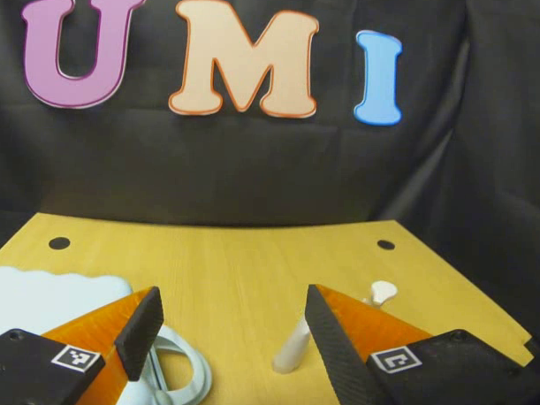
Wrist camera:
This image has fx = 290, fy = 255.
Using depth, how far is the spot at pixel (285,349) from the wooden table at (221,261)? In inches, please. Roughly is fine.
Approx. 13 in.
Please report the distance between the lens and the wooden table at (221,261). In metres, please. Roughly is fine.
Approx. 0.62 m.
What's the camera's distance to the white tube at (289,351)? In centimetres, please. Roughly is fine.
Approx. 33 cm.
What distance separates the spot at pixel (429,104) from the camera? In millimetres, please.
Approx. 672 mm.
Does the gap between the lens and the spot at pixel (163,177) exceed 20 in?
Yes.
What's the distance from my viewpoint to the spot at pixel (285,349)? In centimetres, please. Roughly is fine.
Approx. 34 cm.
